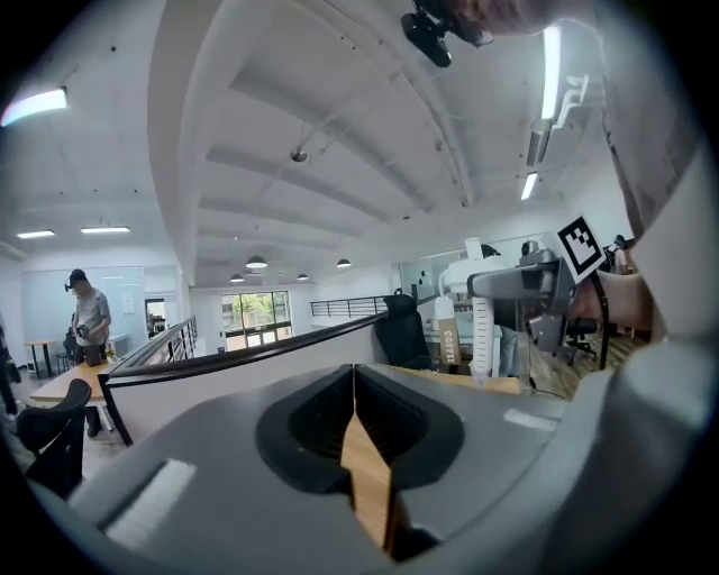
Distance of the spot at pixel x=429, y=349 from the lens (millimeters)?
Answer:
Looks like 1350 mm.
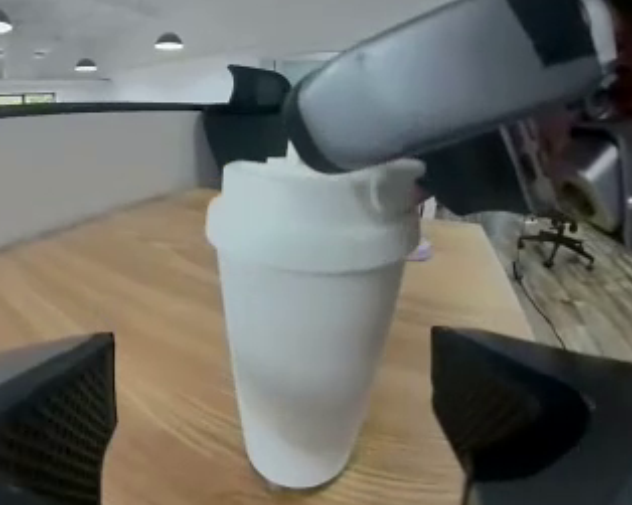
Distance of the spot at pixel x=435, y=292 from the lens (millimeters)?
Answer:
Looks like 405 mm.
